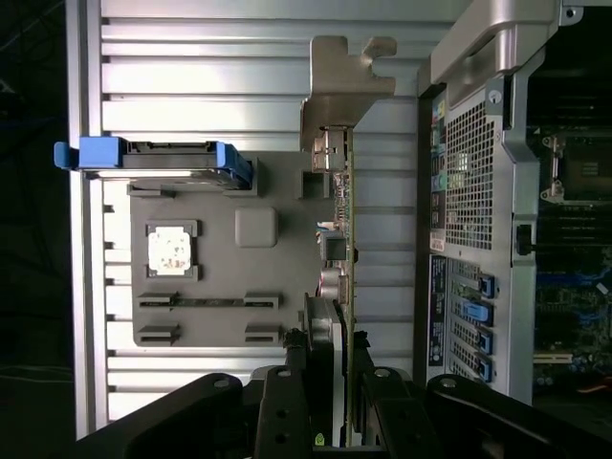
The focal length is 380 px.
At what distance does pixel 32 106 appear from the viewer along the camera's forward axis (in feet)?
4.029

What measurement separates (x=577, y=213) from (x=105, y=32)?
0.537 meters

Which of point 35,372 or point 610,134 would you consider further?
point 35,372

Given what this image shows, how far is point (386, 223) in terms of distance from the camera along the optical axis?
409mm

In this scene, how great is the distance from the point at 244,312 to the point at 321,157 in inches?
11.48

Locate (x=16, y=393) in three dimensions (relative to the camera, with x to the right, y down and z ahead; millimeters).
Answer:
(-1001, 553, 1292)

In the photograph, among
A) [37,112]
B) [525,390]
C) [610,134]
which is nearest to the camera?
[525,390]

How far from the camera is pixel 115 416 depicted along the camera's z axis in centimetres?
42.1

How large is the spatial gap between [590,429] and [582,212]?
209 mm

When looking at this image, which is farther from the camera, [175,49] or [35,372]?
[35,372]

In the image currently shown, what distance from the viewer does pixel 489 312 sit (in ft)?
0.878

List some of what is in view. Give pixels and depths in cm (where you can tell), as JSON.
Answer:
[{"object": "gpu", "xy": [344, 240]}, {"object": "chip", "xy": [173, 251], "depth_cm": 38.8}, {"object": "hard drive", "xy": [158, 156], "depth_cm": 25.2}]

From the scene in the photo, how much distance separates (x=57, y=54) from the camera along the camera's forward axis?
1.217m

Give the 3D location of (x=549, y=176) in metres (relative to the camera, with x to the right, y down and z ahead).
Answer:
(0.254, -0.060, 0.388)

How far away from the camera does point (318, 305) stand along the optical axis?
0.152 m

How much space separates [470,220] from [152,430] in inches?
11.10

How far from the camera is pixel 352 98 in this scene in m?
0.125

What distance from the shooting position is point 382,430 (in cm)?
8.0
